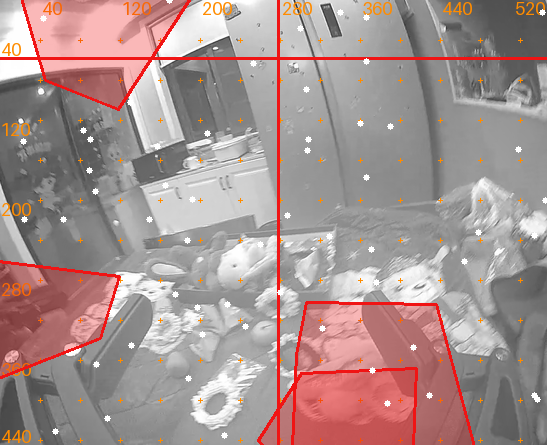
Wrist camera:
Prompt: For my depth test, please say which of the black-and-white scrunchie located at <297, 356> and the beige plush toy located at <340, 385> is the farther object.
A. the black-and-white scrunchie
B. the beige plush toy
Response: A

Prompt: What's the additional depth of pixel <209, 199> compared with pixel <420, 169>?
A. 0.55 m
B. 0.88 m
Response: B

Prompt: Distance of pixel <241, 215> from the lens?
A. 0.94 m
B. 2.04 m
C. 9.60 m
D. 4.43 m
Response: B

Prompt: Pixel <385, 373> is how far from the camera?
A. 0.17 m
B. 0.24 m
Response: B

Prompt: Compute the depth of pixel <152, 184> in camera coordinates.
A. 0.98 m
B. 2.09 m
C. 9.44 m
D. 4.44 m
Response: B

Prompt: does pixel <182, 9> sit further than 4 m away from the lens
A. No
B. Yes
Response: A

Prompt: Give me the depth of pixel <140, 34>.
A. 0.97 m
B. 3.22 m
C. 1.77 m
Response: C

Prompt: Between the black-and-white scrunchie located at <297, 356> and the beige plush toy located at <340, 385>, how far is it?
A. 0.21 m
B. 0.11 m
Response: B

